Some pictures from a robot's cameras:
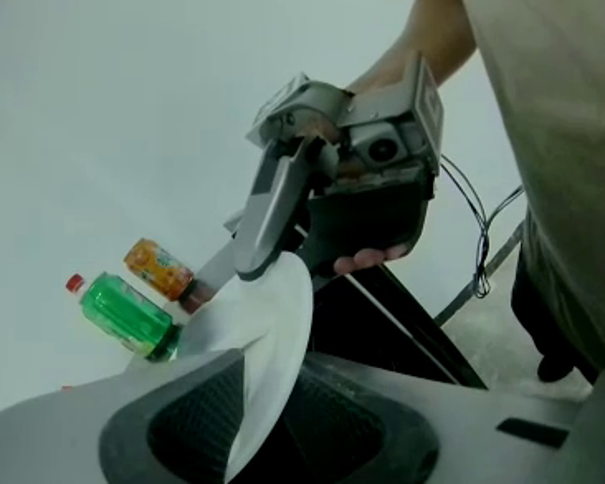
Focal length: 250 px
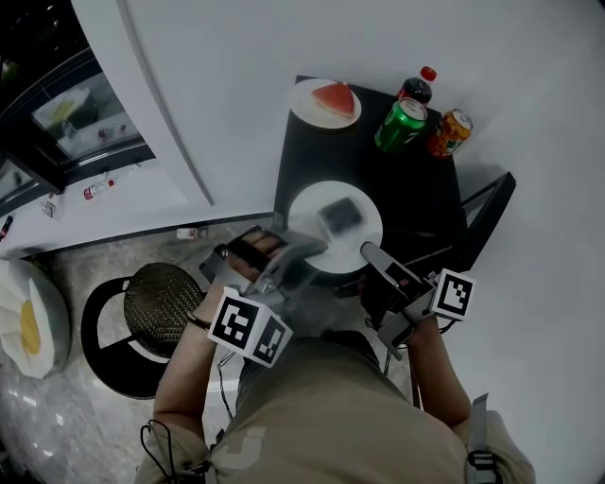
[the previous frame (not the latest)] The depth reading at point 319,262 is 17.0 centimeters.
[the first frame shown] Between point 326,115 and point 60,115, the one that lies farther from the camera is point 60,115.
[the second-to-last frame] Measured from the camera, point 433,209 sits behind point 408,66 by 73.6 centimeters.
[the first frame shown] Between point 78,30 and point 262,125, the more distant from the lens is point 78,30.
